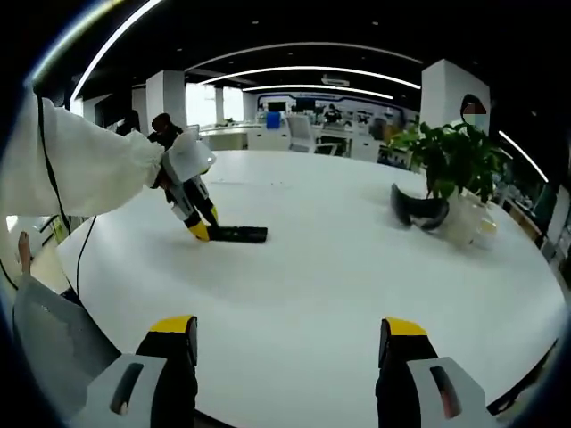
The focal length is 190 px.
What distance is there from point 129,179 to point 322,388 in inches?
15.17

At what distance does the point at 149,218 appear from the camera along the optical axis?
0.43 m

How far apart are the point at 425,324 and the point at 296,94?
607.1cm

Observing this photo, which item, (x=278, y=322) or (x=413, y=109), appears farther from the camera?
(x=413, y=109)

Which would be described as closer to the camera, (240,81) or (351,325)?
(351,325)

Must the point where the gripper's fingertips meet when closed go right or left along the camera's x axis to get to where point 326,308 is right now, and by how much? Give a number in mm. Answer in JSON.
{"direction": "right", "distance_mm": 43}

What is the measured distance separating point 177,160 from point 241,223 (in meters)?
0.20

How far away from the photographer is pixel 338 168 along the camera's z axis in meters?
0.80

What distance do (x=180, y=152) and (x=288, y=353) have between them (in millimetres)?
313

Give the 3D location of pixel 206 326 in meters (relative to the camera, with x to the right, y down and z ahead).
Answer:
(-0.105, 0.128, 0.207)

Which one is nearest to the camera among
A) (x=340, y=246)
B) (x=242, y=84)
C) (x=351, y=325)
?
(x=351, y=325)

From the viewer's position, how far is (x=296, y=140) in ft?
6.61

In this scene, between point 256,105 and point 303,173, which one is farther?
point 256,105

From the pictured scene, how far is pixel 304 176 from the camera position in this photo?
674 mm

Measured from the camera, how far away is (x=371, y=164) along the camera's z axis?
3.024 feet

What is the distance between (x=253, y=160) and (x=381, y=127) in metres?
2.52

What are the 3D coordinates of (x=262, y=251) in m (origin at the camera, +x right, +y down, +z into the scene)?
(-0.043, 0.041, 0.334)

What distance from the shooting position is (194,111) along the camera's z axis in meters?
3.58

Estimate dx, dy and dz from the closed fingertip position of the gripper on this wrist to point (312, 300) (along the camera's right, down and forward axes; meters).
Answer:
(0.025, 0.045, 0.124)

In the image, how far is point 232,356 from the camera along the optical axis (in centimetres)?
17.7

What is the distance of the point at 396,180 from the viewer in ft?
2.37

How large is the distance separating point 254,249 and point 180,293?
15.5 cm

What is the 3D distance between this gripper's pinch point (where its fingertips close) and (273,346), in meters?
0.11

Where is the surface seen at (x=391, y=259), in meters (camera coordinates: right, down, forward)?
(0.198, 0.059, 0.316)

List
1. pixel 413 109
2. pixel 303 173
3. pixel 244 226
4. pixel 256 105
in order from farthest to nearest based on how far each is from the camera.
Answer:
pixel 256 105
pixel 413 109
pixel 303 173
pixel 244 226

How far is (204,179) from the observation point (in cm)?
66.4

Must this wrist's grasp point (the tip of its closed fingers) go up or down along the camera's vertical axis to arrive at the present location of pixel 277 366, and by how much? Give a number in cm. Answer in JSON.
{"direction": "down", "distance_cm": 9.9}
